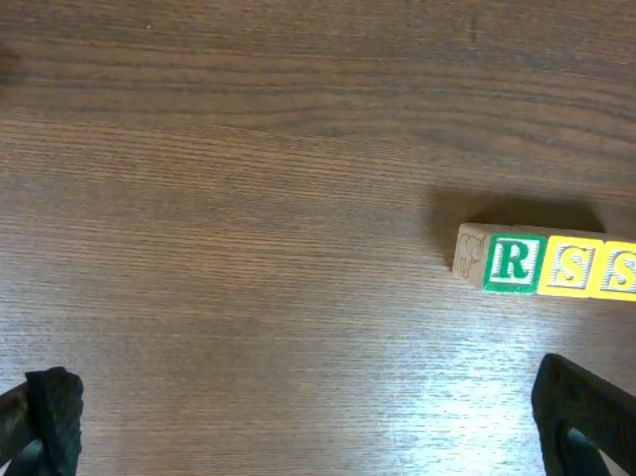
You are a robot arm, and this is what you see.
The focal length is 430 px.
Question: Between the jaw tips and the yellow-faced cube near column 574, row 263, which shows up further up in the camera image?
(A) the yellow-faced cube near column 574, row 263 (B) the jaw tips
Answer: A

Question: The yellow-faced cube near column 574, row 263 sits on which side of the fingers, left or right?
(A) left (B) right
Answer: B

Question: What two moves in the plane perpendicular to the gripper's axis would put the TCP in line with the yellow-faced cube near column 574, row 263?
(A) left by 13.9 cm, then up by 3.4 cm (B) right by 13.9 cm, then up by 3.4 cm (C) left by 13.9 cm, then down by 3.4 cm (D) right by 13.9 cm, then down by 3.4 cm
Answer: D

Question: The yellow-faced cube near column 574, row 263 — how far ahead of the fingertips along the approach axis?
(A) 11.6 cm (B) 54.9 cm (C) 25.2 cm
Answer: A

